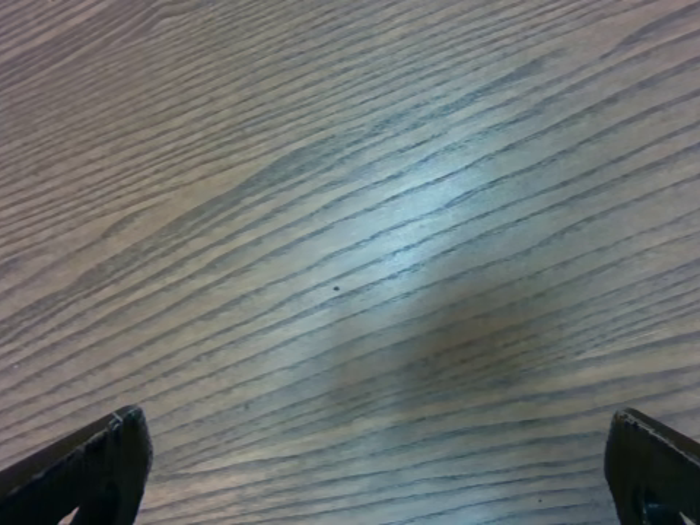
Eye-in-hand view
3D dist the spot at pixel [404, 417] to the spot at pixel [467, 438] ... 1 in
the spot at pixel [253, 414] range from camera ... 8 in
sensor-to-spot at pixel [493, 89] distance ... 7 in
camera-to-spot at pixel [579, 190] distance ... 7 in
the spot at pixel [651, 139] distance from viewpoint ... 7 in
